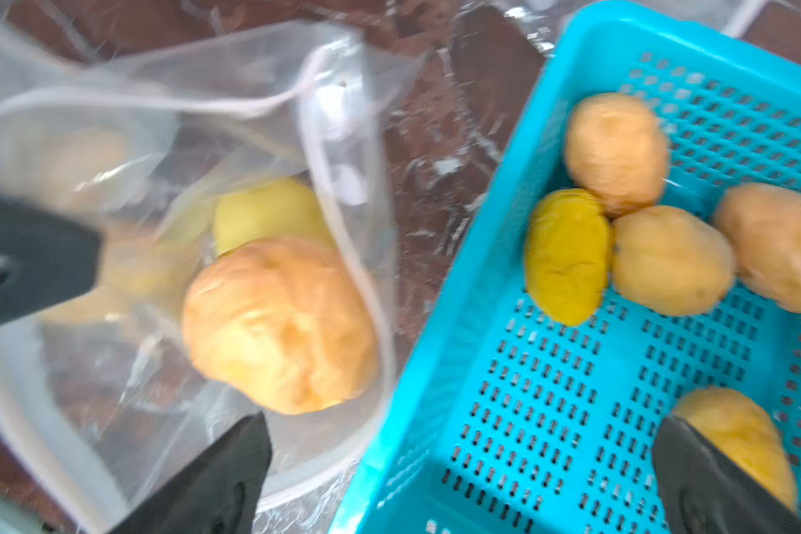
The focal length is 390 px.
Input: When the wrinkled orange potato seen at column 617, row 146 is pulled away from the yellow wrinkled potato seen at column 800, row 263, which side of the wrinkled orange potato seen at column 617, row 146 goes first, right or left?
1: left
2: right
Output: 1
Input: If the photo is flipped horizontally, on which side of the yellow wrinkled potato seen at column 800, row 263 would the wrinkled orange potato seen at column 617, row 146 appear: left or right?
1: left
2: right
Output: 2
